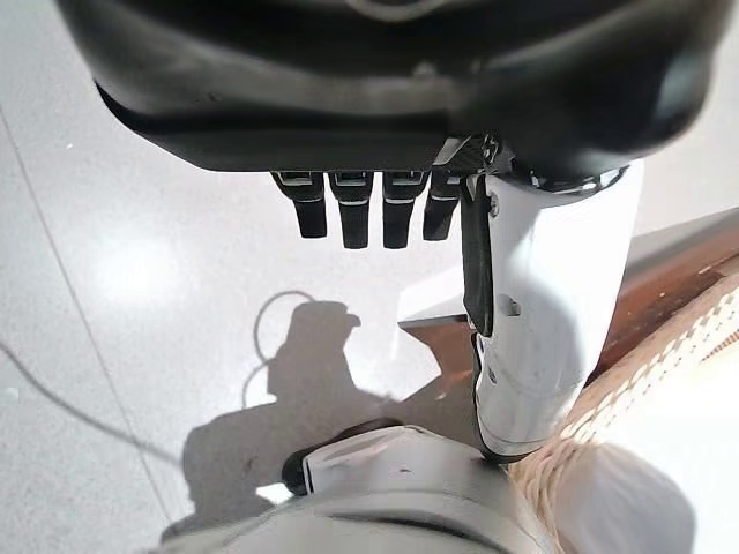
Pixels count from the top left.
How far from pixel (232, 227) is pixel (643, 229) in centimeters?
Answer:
About 66.8 centimetres.
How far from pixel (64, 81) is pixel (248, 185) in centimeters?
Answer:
About 32.5 centimetres.
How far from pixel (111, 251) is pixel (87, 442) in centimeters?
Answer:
About 25.1 centimetres.
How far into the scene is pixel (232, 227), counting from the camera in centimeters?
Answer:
About 57.4 centimetres.
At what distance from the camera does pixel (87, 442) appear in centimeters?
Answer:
About 46.8 centimetres.
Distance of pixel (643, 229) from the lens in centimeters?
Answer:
About 62.6 centimetres.
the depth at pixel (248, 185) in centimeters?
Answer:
About 59.7 centimetres.
